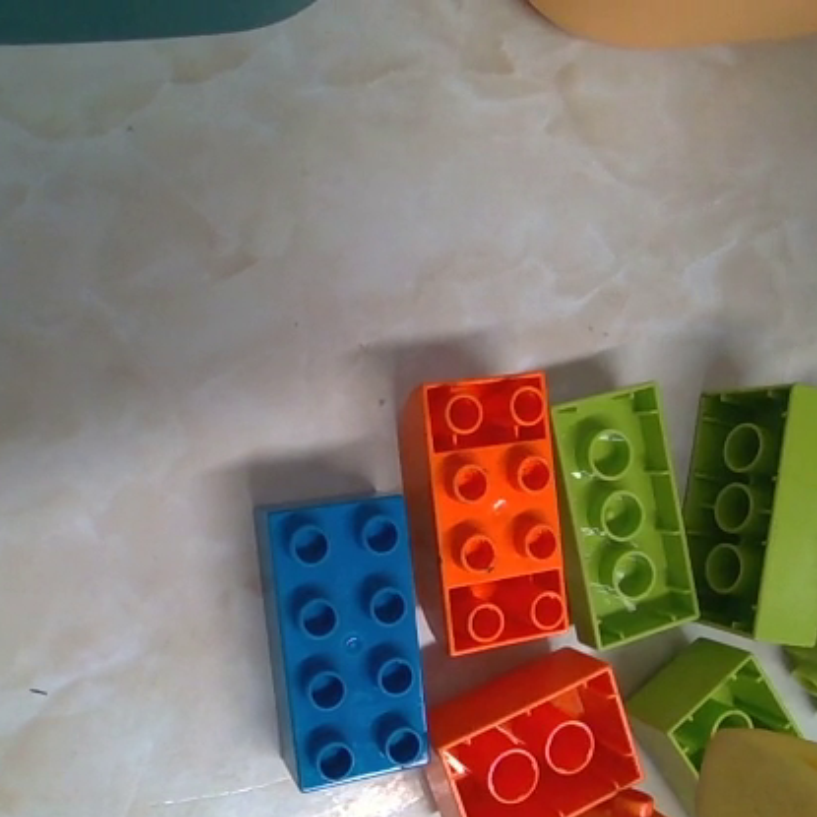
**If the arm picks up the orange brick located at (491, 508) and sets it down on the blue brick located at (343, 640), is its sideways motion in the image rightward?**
No

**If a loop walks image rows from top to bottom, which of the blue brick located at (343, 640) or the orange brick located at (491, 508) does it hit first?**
The orange brick

